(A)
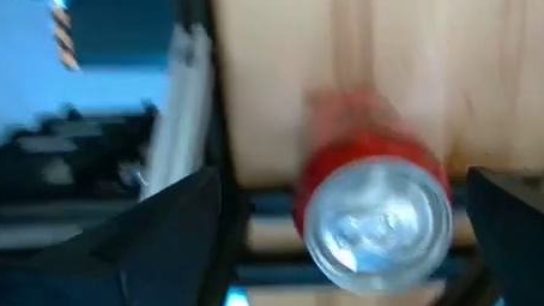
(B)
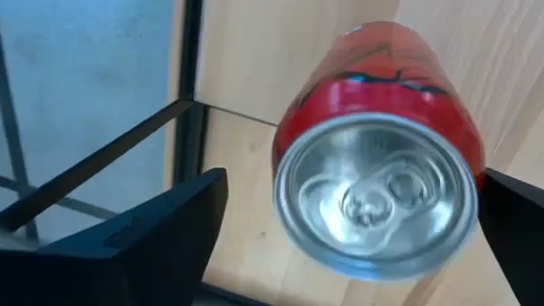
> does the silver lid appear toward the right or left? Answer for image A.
Right.
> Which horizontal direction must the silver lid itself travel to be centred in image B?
Left.
